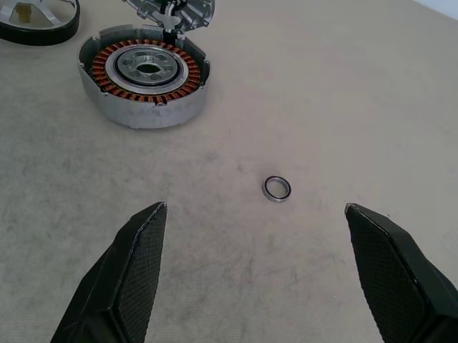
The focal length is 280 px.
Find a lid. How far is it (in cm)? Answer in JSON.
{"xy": [183, 16], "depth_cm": 20.8}
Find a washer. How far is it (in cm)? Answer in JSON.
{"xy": [145, 74], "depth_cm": 20.2}
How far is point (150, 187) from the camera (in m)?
0.176
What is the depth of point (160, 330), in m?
0.134
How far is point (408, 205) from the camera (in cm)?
20.9
